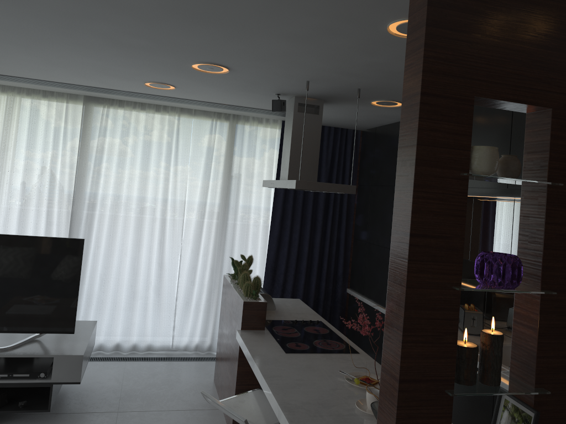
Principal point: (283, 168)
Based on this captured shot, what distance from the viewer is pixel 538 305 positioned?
58.1 inches

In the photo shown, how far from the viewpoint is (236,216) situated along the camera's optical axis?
5.29 m

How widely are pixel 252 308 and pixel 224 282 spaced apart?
3.16 feet

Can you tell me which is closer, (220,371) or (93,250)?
(220,371)

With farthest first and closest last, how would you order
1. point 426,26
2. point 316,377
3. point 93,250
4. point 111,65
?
point 93,250 → point 111,65 → point 316,377 → point 426,26

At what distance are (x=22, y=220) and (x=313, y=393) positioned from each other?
11.7ft

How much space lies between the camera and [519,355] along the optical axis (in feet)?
5.01

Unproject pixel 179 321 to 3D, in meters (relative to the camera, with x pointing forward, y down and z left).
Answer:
(5.11, 1.60, 1.08)

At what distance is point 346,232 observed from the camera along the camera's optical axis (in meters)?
5.54

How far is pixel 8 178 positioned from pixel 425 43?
15.1 feet

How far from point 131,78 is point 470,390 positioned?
10.7 ft

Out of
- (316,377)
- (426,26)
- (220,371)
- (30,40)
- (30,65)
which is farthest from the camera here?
(220,371)

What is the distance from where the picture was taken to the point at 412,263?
4.48 ft

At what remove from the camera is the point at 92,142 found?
4935mm

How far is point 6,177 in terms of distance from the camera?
4.77 m

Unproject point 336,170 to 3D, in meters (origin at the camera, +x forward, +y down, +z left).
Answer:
(5.49, 0.02, -0.60)

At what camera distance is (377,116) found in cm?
455

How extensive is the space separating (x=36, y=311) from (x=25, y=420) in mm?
749

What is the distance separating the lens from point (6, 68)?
386 cm

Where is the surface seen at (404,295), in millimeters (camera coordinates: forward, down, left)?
(1359, 354, -338)

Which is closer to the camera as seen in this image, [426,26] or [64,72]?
[426,26]

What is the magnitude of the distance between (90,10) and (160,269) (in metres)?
3.25

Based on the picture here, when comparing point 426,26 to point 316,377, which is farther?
point 316,377
